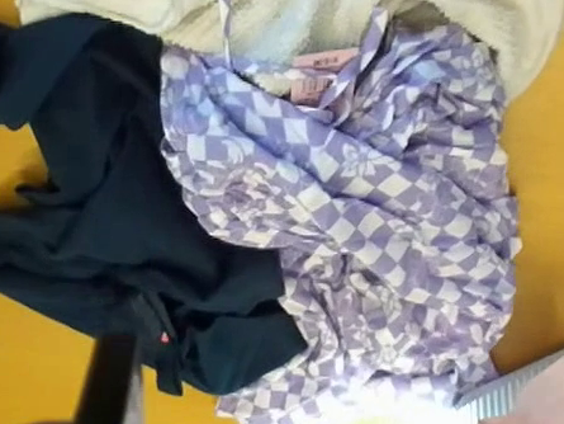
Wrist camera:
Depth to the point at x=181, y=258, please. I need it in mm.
632 mm

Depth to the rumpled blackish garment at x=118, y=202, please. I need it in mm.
616 mm

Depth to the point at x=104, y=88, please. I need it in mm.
609 mm

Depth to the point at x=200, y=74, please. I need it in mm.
580 mm

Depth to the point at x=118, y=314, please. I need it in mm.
692 mm

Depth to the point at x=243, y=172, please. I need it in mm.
559 mm

